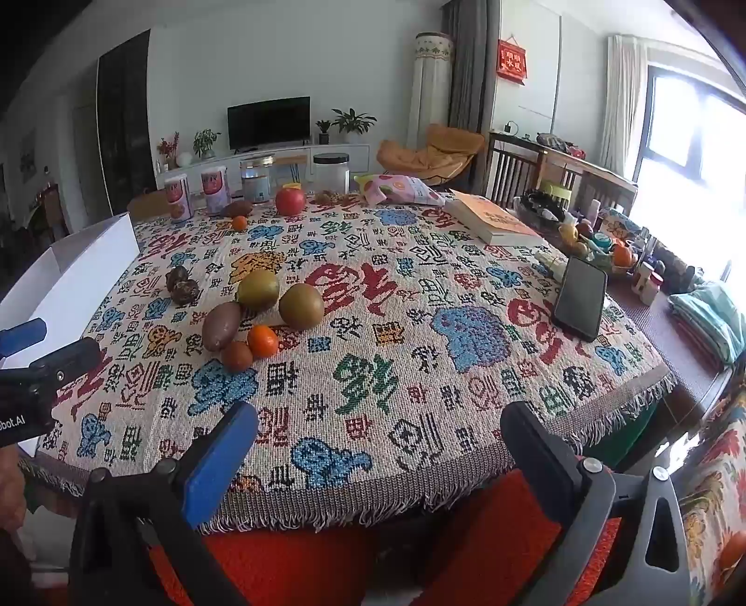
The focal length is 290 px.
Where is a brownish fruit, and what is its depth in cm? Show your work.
Position in the image: (301, 306)
Endpoints: (286, 291), (318, 323)
Span in pixels = √((318 - 286)² + (323 - 291)²) = 45 px
Actual span ≈ 4.7 cm
Distance from the camera = focal length × actual span / span in pixels = 290 × 4.7 / 45 = 30.3 cm
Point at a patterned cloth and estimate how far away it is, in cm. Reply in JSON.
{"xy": [379, 407], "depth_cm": 23.8}
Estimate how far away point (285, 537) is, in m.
0.168
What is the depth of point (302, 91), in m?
2.117
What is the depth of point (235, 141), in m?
2.258
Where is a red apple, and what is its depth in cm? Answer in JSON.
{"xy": [291, 201], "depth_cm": 54.3}
